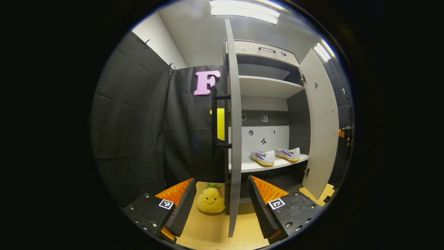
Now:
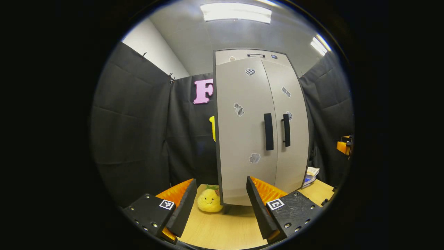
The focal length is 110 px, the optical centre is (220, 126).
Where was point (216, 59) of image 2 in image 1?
[228, 47]
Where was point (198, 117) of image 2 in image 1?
[197, 109]
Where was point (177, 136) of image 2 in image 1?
[174, 129]
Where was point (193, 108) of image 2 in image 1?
[192, 99]
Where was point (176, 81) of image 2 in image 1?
[176, 71]
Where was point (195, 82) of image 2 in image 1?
[197, 73]
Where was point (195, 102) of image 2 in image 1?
[195, 93]
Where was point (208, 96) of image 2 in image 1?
[210, 88]
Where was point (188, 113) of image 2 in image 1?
[187, 104]
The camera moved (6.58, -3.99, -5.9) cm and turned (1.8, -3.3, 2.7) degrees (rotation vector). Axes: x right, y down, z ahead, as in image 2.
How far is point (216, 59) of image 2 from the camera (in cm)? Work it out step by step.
Match in image 1: (228, 47)
Lens distortion: too large to triangulate
Estimated depth ≈ 51.2 cm
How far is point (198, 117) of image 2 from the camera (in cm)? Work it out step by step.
Match in image 1: (197, 109)
Lens distortion: small
With the camera's turn undone = (197, 109) rotated by (-1.8, 3.3, -2.7) degrees = (203, 114)
Disparity in x = 203 - 198 = 5 px, too small to triangulate
Estimated depth ≈ 115.0 cm
